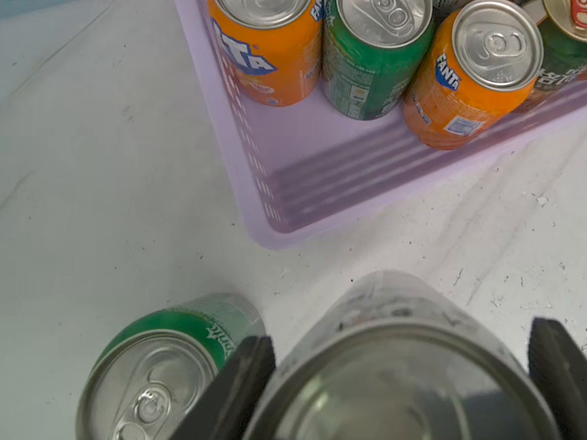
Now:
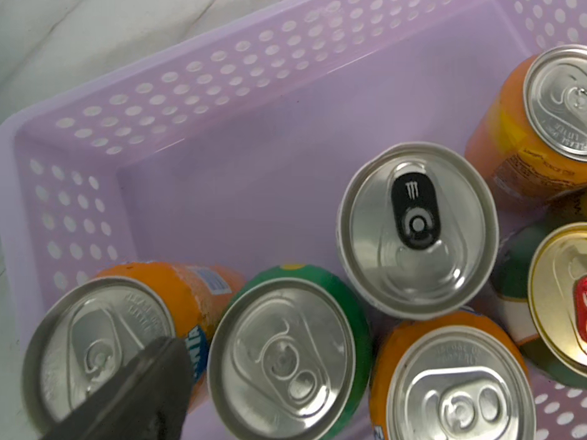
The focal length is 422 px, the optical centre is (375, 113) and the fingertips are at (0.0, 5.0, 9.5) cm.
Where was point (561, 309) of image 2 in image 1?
[561, 6]
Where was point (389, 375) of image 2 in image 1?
[452, 23]
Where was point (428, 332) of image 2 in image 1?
[478, 0]
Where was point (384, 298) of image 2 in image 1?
out of view
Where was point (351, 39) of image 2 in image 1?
out of view
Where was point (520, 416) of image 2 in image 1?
[533, 52]
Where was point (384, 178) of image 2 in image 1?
out of view
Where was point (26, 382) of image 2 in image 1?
out of view
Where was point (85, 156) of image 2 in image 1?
out of view
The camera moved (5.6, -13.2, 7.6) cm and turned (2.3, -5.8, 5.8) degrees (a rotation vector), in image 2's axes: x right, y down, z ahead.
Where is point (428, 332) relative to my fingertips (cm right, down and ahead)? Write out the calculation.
In image 1: (478, 0)
Lens distortion: small, but non-square pixels can throw off triangulation
Depth: about 15.5 cm
Right of the camera: about 1.9 cm
Down from the camera: about 7.5 cm
From the fingertips = (right, down, depth) - fingertips = (1.9, 7.5, 15.5) - (0.0, 5.0, 9.5) = (1.9, 2.5, 6.0) cm
Between the fingers? no
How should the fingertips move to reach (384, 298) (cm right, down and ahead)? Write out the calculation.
In image 1: out of view, so can't triangulate
Depth: about 13.7 cm
Right of the camera: about 0.3 cm
Down from the camera: about 5.6 cm
From the fingertips = (right, down, depth) - fingertips = (0.3, 5.6, 13.7) - (0.0, 5.0, 9.5) = (0.3, 0.6, 4.2) cm
Between the fingers? no
